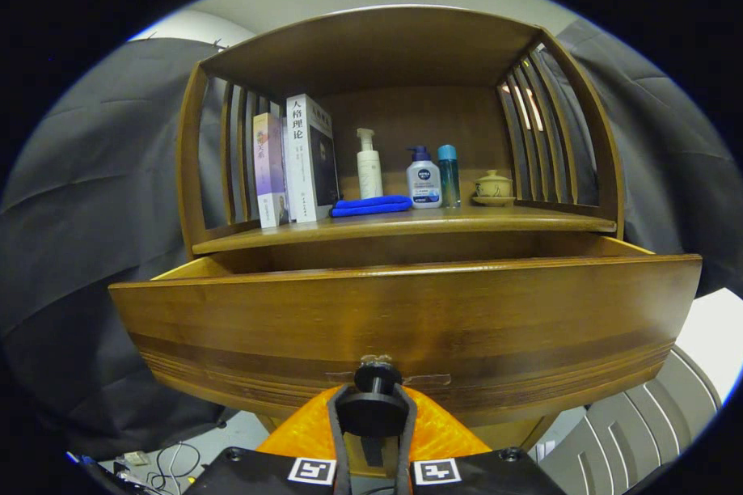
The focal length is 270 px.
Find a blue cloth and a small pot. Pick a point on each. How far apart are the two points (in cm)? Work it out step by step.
Blue cloth: at (384, 204), depth ≈ 42.3 cm
Small pot: at (496, 184), depth ≈ 44.2 cm
Gap in the image plane ≈ 22.7 cm
Depth gap = 44.2 − 42.3 = 1.9 cm
Total distance = √(gap in the image plane² + depth gap²) = √(22.7² + 1.9²) = 22.8 cm
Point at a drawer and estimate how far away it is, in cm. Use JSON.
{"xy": [524, 321], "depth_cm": 12.4}
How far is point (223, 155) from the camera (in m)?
0.336
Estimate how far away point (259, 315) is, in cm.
14.6
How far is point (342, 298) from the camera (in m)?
0.133
